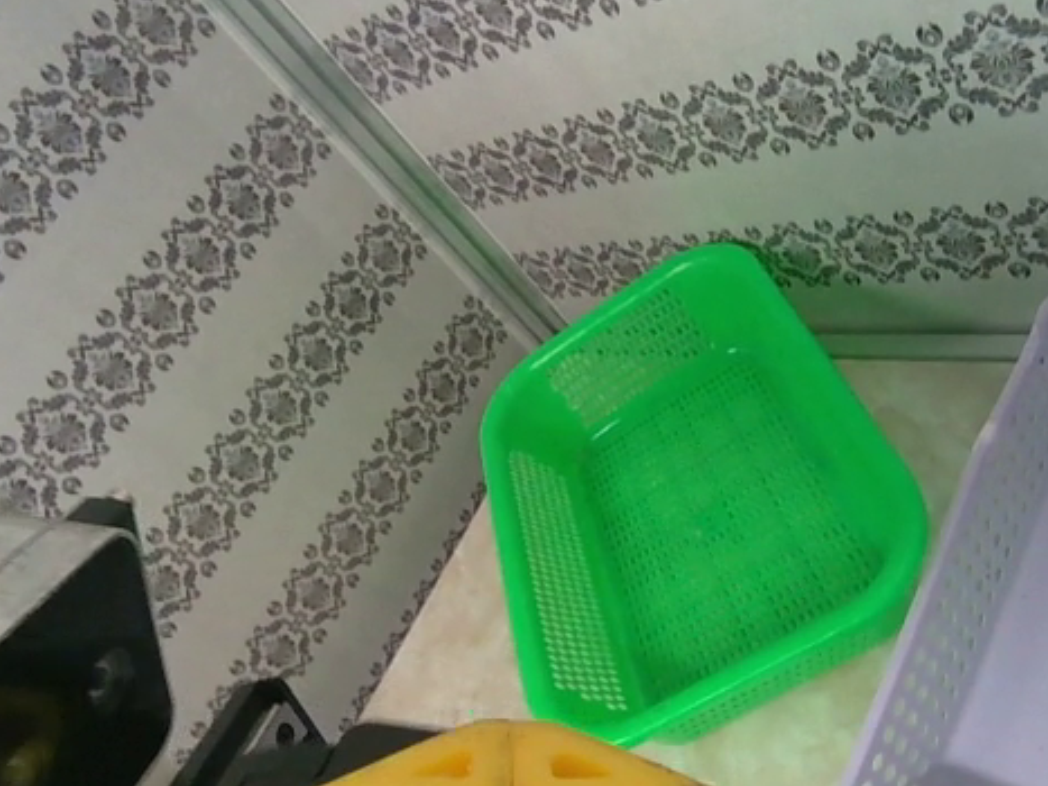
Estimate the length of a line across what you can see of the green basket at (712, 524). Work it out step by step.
Real size: about 26.5 cm
Opposite edges: (508, 595), (859, 404)
Apparent size = sqrt((859 - 508)^2 + (595 - 404)^2) = 400 px
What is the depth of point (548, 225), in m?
0.817
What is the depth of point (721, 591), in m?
0.628
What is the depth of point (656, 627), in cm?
64.5
